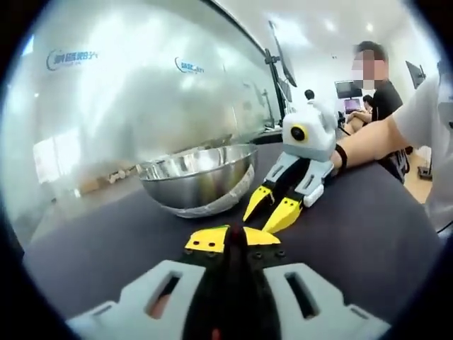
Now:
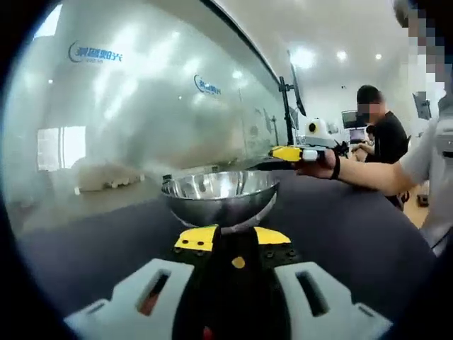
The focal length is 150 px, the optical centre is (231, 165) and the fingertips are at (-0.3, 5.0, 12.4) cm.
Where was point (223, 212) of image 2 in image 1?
[200, 190]
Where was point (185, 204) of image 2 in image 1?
[161, 185]
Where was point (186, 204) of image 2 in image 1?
[162, 185]
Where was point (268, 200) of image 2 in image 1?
[243, 173]
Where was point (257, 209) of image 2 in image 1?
[233, 184]
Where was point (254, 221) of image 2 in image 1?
[230, 198]
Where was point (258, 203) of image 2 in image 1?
[234, 177]
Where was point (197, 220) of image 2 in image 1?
[174, 202]
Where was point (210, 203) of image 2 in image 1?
[185, 181]
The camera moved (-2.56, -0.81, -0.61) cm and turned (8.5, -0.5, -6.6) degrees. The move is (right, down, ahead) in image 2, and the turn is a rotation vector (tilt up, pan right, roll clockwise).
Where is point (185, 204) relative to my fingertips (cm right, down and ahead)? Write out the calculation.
Same point in image 1: (161, 185)
Lens distortion: too large to triangulate
Depth ~ 17.3 cm
Right of the camera ~ -5.5 cm
Down from the camera ~ 4.8 cm
Offset = (right, down, depth) - fingertips = (-5.5, 4.8, 17.3) - (-0.3, 5.0, 12.4) = (-5.2, -0.2, 4.9) cm
Between the fingers? no
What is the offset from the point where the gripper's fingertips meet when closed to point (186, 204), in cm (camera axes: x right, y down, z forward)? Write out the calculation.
Same point in image 1: (162, 185)
Lens distortion: too large to triangulate
Depth ~ 17.3 cm
Right of the camera ~ -5.4 cm
Down from the camera ~ 4.8 cm
Offset = (right, down, depth) - fingertips = (-5.4, 4.8, 17.3) - (-0.3, 5.0, 12.4) = (-5.1, -0.2, 4.9) cm
Between the fingers? no
